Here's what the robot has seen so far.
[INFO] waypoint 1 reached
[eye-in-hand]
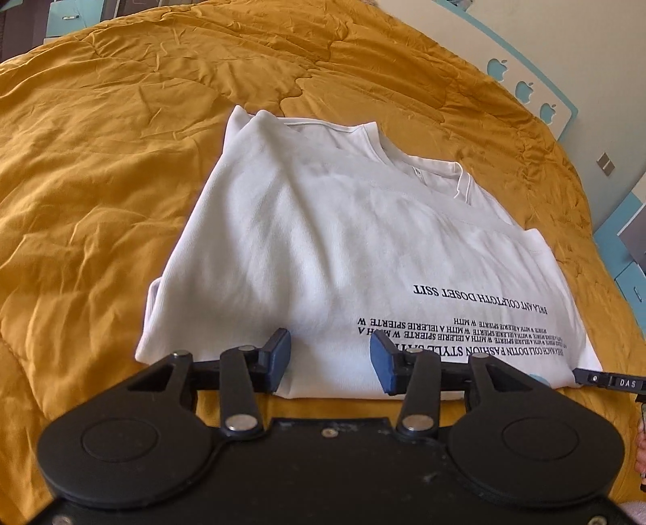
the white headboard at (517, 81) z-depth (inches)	37.1
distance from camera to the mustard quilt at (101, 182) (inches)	5.5
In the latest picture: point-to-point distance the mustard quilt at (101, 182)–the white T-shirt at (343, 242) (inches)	6.5
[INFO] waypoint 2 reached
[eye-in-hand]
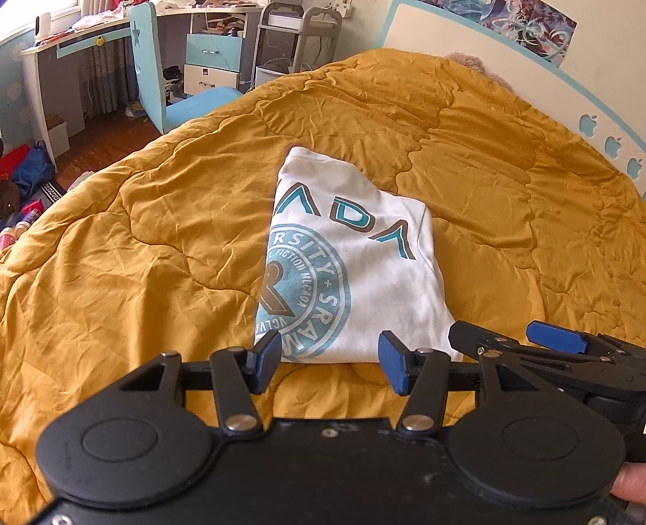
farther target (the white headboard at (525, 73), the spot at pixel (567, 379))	white headboard at (525, 73)
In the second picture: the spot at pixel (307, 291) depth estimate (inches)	10.7
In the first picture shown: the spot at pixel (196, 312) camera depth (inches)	4.8
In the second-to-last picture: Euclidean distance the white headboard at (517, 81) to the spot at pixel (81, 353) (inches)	59.2
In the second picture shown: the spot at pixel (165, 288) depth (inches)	10.5
